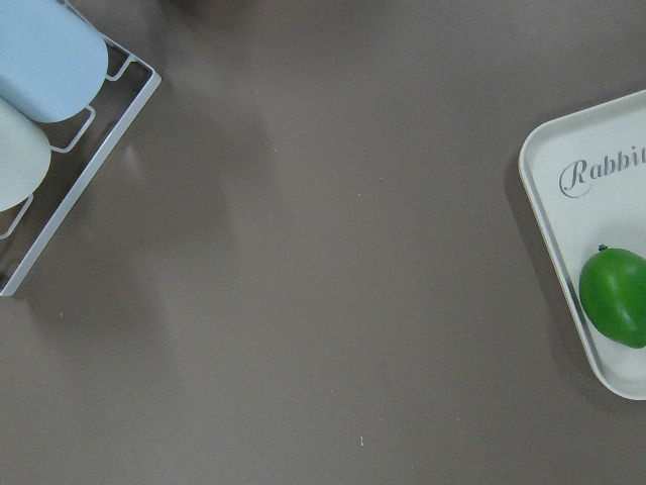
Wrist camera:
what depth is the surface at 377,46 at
39.3 cm
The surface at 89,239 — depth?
39.4 cm
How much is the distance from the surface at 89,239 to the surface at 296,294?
18.1 cm
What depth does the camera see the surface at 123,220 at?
39.4 cm
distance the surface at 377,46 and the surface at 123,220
25.8 cm
